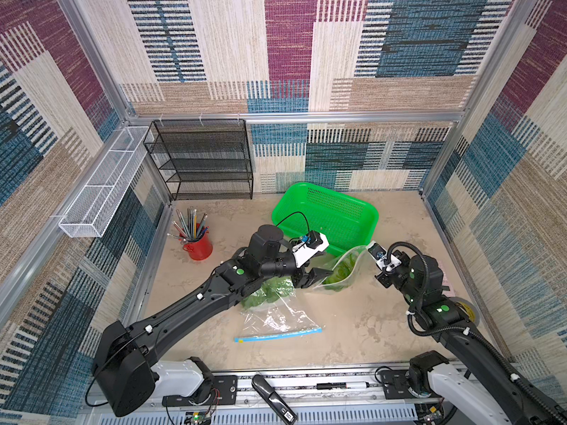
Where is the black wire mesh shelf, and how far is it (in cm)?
(196, 159), 111.4 cm
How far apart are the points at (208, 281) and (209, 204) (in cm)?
72.2
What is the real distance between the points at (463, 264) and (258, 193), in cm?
88.6
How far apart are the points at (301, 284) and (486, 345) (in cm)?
37.6
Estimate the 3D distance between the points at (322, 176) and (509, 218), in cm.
67.0
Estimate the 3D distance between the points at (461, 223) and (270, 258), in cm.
83.2
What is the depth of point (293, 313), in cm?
81.2
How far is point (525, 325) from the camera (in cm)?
75.9
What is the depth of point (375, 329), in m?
0.855
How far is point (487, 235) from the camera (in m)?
0.893
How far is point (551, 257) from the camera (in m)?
0.673
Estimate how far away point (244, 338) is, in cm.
81.8
